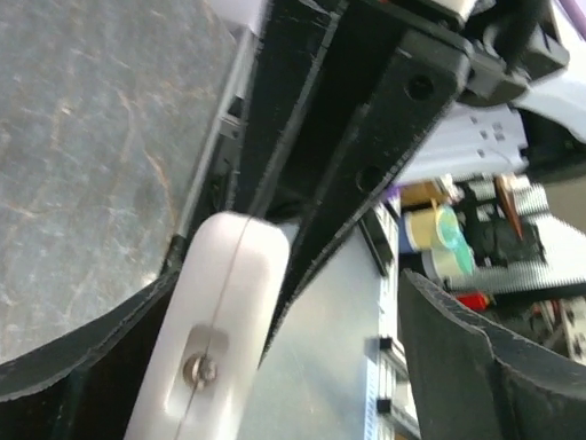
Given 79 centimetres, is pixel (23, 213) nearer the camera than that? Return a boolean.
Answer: True
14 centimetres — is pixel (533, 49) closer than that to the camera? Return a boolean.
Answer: False
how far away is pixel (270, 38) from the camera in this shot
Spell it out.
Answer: Fourteen centimetres
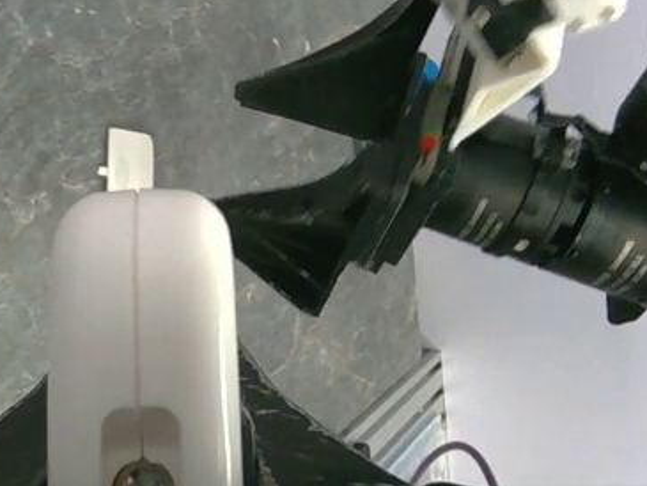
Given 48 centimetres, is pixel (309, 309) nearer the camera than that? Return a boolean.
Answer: True
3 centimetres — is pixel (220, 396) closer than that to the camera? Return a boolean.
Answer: False
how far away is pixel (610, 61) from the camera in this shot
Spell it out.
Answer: Seventy-three centimetres
